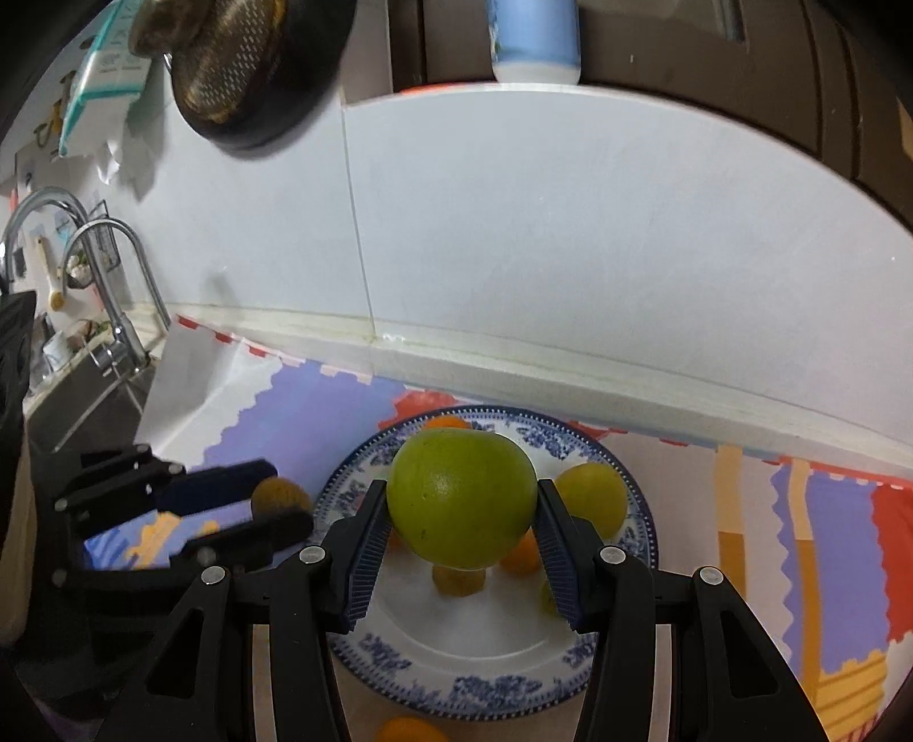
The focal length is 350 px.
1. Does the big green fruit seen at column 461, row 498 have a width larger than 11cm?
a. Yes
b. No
b.
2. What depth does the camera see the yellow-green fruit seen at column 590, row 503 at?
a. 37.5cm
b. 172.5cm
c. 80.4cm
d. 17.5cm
d.
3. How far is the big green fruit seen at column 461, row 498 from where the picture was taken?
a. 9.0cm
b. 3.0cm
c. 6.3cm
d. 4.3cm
a.
